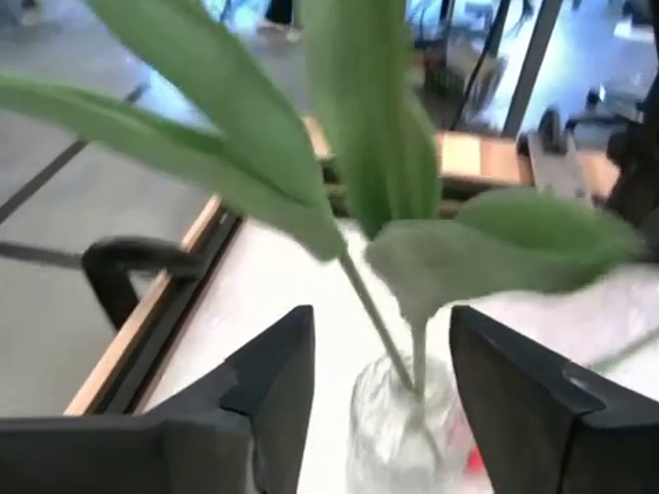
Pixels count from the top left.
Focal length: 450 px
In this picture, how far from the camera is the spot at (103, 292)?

The camera is 0.376 meters from the spot at (103, 292).

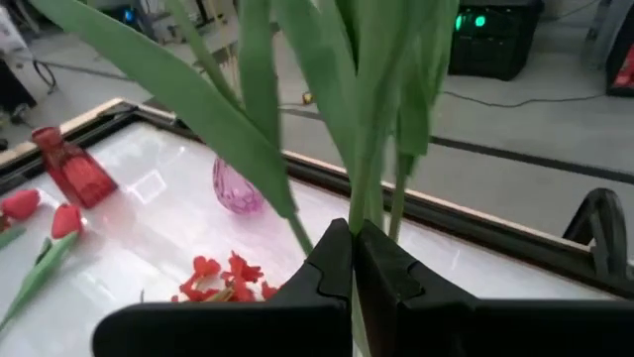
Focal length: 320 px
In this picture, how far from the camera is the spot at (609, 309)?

The camera is 0.035 meters from the spot at (609, 309).

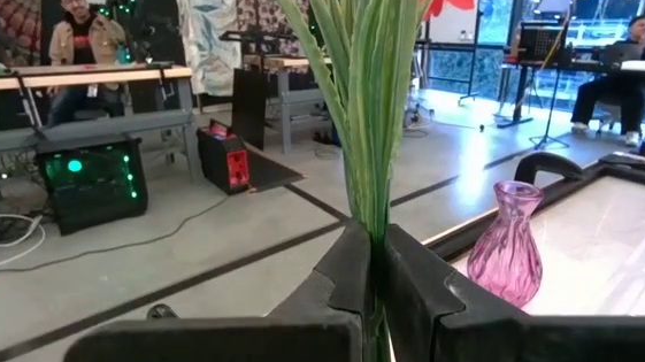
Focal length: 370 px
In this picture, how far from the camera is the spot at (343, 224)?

The camera is 2.191 meters from the spot at (343, 224).

